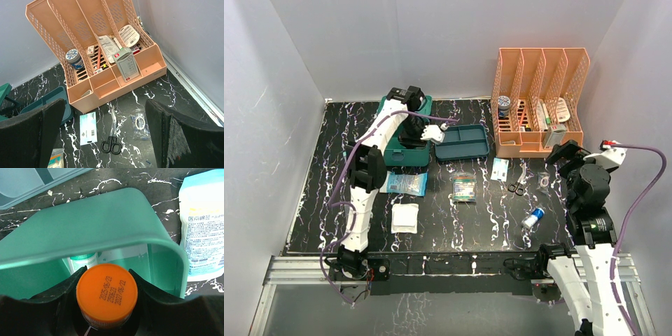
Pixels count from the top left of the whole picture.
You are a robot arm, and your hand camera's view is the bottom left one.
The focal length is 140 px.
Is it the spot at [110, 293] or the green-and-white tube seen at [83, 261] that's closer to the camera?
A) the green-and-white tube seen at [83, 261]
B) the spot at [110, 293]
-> B
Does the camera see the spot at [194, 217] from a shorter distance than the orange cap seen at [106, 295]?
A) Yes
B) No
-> B
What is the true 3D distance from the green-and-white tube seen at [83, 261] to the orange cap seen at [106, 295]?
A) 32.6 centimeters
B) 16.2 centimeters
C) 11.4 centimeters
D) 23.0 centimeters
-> C
